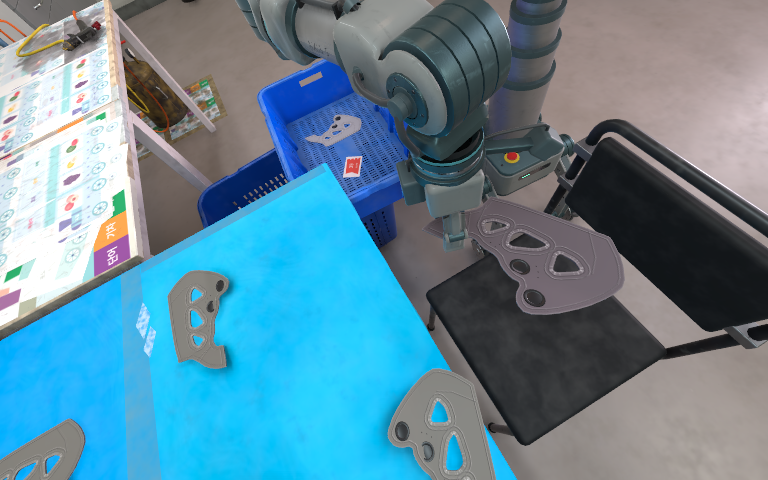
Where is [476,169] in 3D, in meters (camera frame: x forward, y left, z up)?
(0.264, -0.080, 0.061)

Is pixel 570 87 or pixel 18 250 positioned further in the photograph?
pixel 570 87

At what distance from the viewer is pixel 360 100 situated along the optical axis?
1269 mm

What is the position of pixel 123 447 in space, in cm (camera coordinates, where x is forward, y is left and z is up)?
(50.0, 42.7, -34.0)

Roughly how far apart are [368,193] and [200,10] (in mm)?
3321

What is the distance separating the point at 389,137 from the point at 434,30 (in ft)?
3.299

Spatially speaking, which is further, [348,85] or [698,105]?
[698,105]

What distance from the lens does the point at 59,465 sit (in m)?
0.504

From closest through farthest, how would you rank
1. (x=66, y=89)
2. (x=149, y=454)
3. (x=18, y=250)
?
(x=149, y=454), (x=18, y=250), (x=66, y=89)

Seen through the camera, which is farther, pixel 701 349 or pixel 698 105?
pixel 698 105

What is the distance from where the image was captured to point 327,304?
0.544m

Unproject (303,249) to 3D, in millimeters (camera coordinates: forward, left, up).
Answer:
(605, 160, -19)

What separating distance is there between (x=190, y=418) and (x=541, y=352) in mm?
702

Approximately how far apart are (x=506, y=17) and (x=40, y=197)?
2460 mm

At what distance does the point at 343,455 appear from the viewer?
0.437m

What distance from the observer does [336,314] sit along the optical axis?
1.748 feet

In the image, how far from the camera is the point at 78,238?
2.358 ft

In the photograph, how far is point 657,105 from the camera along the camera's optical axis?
57.68 inches

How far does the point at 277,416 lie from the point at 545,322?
602mm

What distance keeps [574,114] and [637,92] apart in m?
0.324

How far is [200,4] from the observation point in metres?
2.937

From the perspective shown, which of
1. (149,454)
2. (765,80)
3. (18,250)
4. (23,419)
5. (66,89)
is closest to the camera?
(149,454)

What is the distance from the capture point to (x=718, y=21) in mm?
1627
